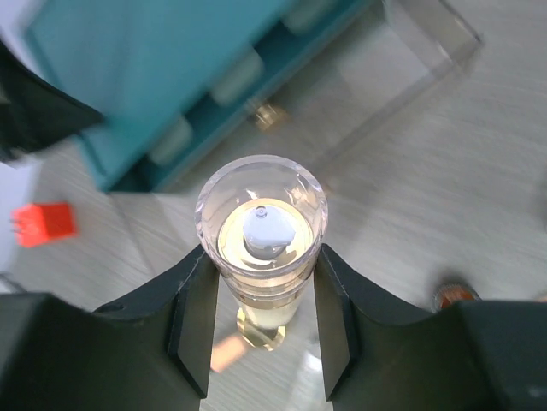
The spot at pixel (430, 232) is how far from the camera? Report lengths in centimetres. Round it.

36 cm

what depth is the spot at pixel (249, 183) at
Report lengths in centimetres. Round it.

13 cm

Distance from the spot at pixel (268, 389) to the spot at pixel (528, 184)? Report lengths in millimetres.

382 mm

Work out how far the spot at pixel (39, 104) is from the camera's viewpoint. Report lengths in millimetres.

267 mm

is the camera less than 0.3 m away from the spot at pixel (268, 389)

no

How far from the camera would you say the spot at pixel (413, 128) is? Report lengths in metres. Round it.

0.37 m

